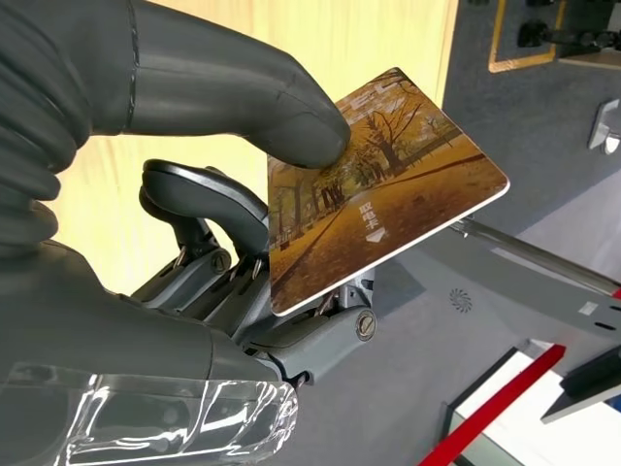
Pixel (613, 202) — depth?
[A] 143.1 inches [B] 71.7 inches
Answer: A
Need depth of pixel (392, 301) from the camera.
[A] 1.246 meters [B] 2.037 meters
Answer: B
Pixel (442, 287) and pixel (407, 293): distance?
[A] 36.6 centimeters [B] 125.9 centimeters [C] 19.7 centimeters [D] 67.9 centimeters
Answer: D
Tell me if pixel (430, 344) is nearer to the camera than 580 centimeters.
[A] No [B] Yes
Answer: B
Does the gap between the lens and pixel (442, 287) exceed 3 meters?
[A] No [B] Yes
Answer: A
